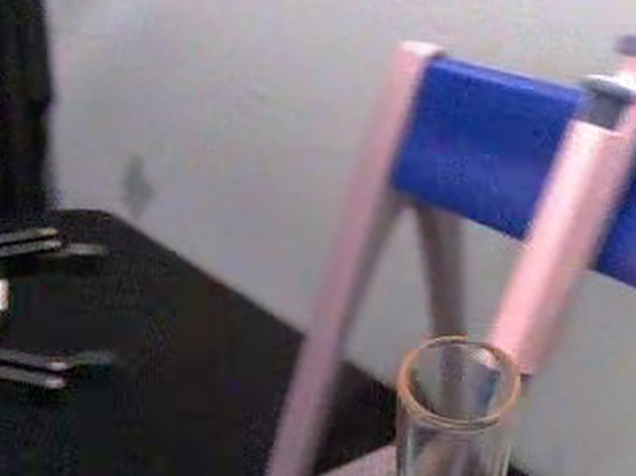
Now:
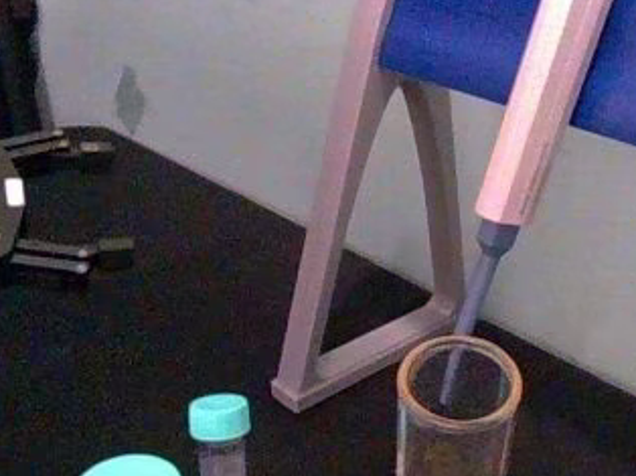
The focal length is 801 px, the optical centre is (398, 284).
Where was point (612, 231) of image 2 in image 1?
[627, 370]
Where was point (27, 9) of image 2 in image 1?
[42, 91]
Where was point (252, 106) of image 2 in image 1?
[257, 208]
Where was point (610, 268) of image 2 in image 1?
[623, 408]
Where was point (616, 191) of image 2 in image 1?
[633, 328]
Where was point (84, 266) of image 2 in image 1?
[56, 381]
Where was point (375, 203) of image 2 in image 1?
[377, 318]
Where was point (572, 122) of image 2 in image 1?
[594, 266]
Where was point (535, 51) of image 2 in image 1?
[559, 191]
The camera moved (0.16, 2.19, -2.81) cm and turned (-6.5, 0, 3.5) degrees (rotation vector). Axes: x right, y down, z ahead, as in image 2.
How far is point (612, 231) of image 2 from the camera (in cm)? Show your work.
In image 1: (627, 370)
Lens distortion: small
Without the rotation = (627, 370) rotated by (6.5, 0, -3.5) degrees = (628, 265)
Parallax in y = 265 - 231 = 34 px
Pixels from centre = 265 - 284 = -19 px
Depth = (focal length * move down - pixels from centre * move ahead) / parallax = (801 * 2.19 - (-19) * (-2.81)) / 34 = (1754.19 - 53.39) / 34 = 1700.8 / 34 = 50.0 cm
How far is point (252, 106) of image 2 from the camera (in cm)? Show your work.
In image 1: (257, 208)
Lens distortion: small
Without the rotation = (257, 208) rotated by (6.5, 0, -3.5) degrees = (247, 124)
Parallax in y = 124 - 106 = 18 px
Pixels from centre = 124 - 284 = -160 px
Depth = (focal length * move down - pixels from centre * move ahead) / parallax = (801 * 2.19 - (-160) * (-2.81)) / 18 = (1754.19 - 449.6) / 18 = 1304.59 / 18 = 72.5 cm
